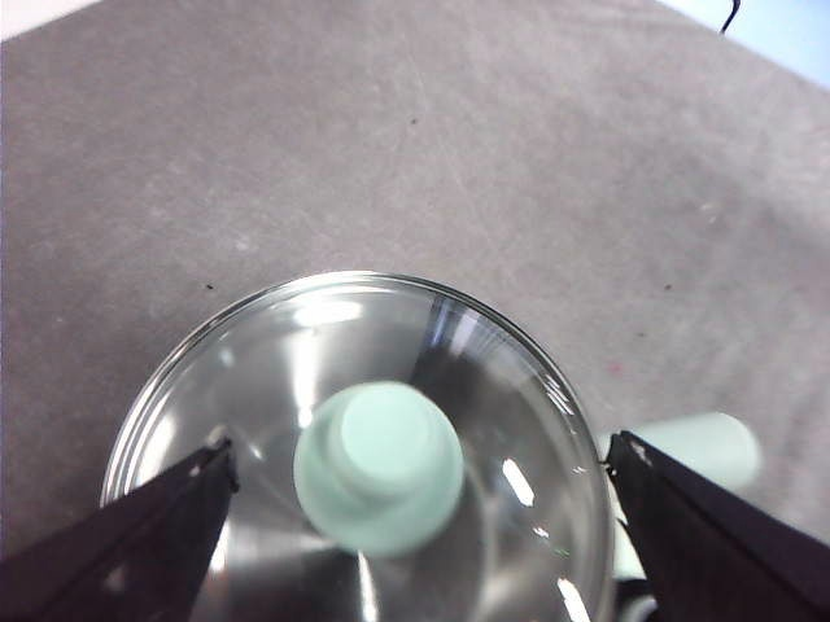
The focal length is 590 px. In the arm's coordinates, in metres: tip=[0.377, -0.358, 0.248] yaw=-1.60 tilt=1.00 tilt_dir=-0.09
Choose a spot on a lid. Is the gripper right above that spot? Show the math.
Lid: at (357, 447)
Going straight down, the gripper lands at: (412, 526)
Gap right in the image ≈ -0.016 m
Gap up in the image ≈ 0.014 m
Image right, in the arm's axes = (cos(yaw), sin(yaw)) = (cos(-1.60), sin(-1.60)) = (-0.029, -1.000)
Image up, in the arm's axes = (-sin(yaw), cos(yaw)) = (1.000, -0.029)
Move = gap right × image right + gap up × image up = -0.016 × (-0.029, -1.000) + 0.014 × (1.000, -0.029) = (0.014, 0.016) m
New position = tip + move = (0.377, -0.358) + (0.014, 0.016) = (0.391, -0.342) m
Distance to move = √(0.014² + 0.016²) = 0.021 m
Lined up (within 0.02 m)? 0.021 ≥ 0.02, so no
